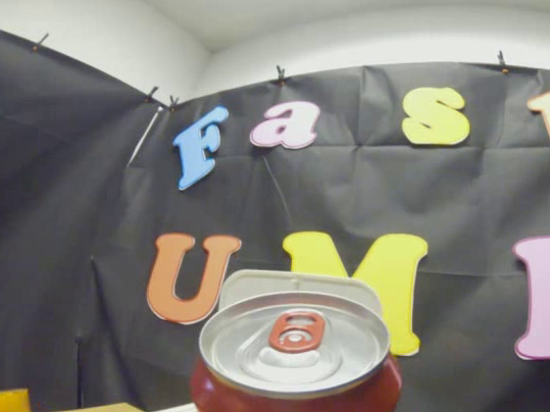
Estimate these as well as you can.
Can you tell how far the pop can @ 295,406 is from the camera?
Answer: 0.07 m
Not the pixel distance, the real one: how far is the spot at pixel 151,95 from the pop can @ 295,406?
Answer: 1.68 m
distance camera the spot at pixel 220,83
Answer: 2.02 m
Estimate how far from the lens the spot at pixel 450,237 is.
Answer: 0.66 m
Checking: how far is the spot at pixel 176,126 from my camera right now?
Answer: 1.35 m
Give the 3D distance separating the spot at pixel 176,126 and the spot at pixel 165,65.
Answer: 1.07 m
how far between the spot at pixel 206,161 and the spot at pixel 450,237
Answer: 0.83 m
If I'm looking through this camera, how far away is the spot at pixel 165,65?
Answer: 2.02 m
